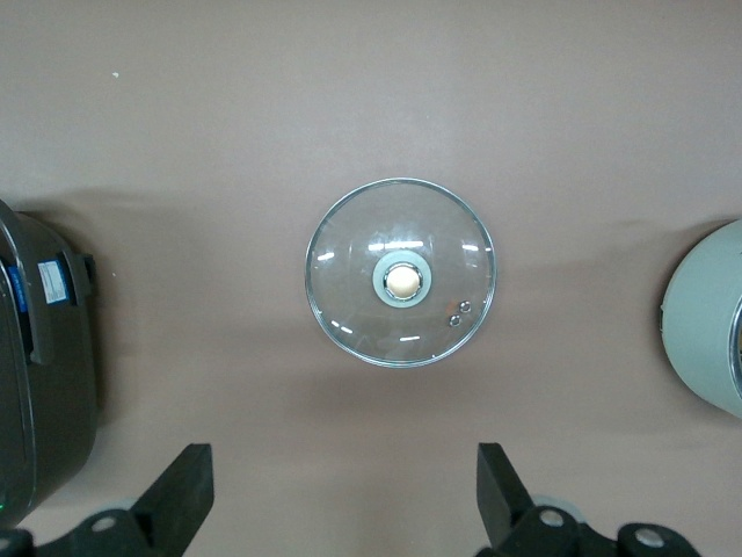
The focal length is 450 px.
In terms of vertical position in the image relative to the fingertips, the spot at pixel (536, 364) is further up.
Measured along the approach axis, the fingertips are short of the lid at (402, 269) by 0.365 m.
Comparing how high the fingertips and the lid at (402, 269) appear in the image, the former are lower.
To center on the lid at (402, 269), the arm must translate right.
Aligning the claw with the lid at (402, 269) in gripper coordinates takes 0.042 m right and 0.046 m up.
